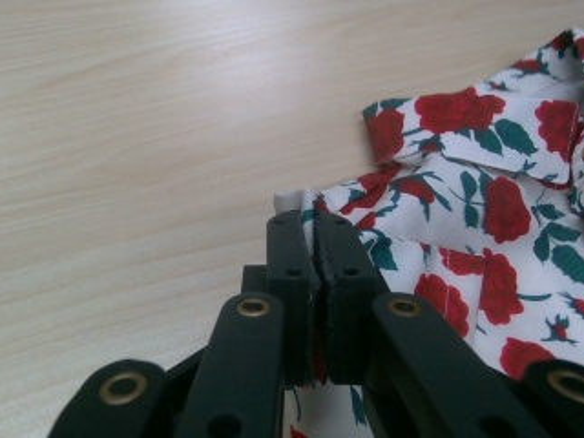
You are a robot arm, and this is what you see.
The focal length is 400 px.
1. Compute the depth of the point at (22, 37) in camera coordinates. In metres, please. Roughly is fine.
0.22 metres.
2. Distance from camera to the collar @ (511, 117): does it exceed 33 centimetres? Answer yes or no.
No.
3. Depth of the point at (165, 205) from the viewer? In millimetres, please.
179 millimetres.
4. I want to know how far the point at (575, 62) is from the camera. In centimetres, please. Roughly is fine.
22 centimetres.
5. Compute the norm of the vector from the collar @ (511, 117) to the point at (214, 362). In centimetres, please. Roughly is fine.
20 centimetres.
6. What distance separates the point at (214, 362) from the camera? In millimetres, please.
57 millimetres.
